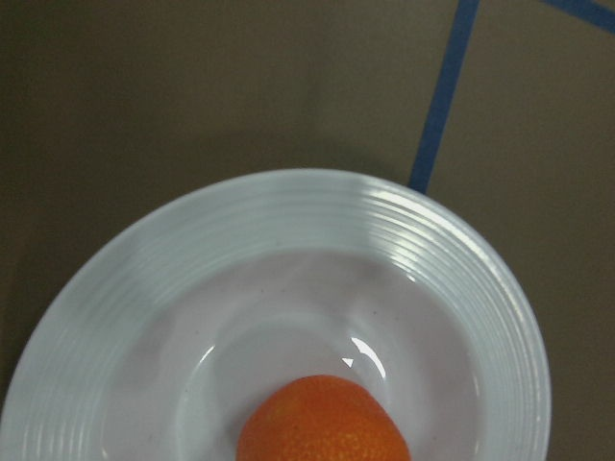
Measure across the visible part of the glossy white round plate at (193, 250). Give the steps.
True size: about 18.5 cm
Edge pixels: (44, 315), (533, 315)
Size in the image = 533 - 44 = 489 px
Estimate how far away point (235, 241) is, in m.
0.158
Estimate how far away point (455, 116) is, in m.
0.210
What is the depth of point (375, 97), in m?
0.200
